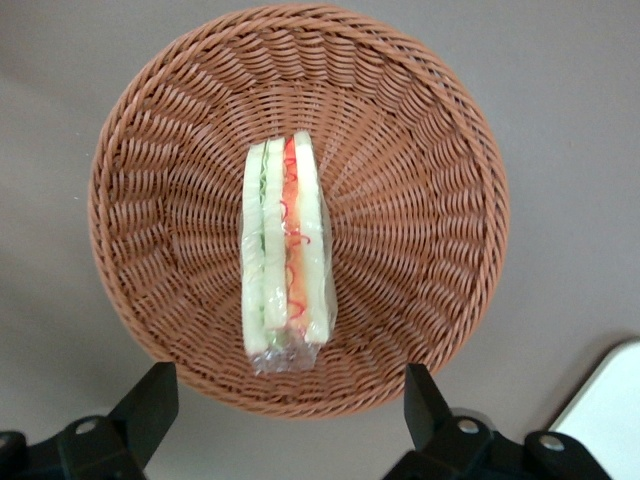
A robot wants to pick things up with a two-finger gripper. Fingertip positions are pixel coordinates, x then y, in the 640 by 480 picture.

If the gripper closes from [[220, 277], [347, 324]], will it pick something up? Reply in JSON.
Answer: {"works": true}

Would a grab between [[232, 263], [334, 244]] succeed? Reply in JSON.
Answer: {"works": true}

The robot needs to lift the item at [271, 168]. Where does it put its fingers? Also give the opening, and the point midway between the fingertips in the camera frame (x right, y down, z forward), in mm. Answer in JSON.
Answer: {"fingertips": [[224, 252], [342, 235]], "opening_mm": 74, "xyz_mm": [-24, -1, 238]}

